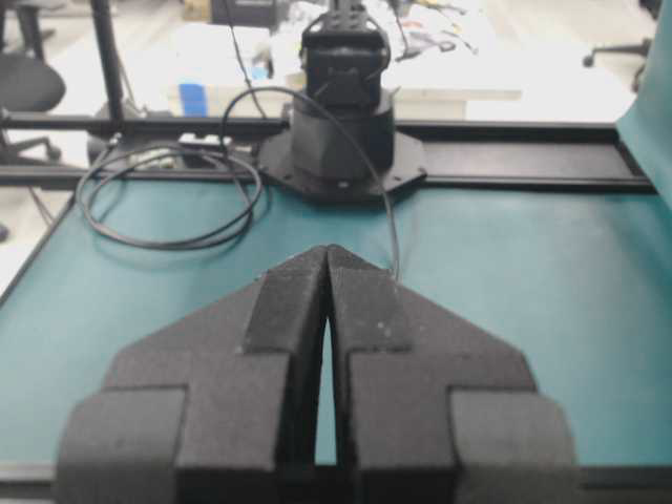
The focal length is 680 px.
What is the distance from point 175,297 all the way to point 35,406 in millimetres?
133

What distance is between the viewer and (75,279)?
0.542 m

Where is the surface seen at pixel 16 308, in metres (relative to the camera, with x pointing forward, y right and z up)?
(0.510, -0.236, -0.035)

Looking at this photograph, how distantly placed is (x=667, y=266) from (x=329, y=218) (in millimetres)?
294

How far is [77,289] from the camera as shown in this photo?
0.532m

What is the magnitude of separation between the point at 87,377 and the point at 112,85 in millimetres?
404

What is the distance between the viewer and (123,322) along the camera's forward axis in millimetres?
501

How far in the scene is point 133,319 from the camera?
504 mm

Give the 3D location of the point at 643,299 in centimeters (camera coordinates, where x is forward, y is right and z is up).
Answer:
(53.6, 24.5, -3.0)

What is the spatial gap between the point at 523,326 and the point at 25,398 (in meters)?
0.345

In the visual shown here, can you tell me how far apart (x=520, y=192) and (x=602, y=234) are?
9.4cm

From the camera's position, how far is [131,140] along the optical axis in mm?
767

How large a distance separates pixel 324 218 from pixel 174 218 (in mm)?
137

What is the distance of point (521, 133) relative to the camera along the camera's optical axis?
2.470 ft

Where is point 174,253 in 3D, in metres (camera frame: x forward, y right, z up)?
(0.576, -0.133, 0.006)

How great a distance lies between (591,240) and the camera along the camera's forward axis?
1.981 feet

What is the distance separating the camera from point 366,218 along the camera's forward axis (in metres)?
0.633

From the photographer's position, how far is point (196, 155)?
28.24 inches
